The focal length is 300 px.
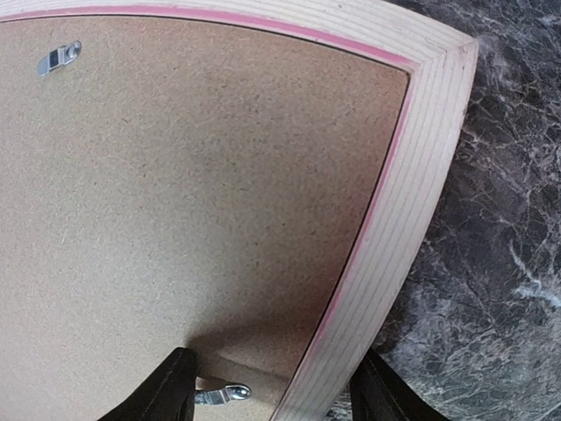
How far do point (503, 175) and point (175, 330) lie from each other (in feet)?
0.405

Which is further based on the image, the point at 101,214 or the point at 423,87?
the point at 101,214

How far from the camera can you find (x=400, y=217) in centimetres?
8.0

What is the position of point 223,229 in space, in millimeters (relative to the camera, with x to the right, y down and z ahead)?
(-15, 6, 90)

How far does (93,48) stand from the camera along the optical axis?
0.088m

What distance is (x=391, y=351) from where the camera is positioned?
0.306ft

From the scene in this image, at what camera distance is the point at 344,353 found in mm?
88

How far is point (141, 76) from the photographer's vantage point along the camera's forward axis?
87 mm

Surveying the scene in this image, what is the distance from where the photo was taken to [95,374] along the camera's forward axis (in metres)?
0.108

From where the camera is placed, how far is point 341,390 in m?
0.090

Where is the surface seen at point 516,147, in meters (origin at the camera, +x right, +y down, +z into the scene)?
(0.079, -0.021, 0.074)

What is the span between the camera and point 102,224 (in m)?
0.096

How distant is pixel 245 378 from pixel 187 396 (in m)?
0.023

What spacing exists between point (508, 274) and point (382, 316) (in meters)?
0.050

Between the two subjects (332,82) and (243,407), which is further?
(243,407)

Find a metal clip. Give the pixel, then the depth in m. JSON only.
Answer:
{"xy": [59, 58], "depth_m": 0.090}

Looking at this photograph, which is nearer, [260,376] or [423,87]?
[423,87]

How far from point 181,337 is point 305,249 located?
0.182 feet
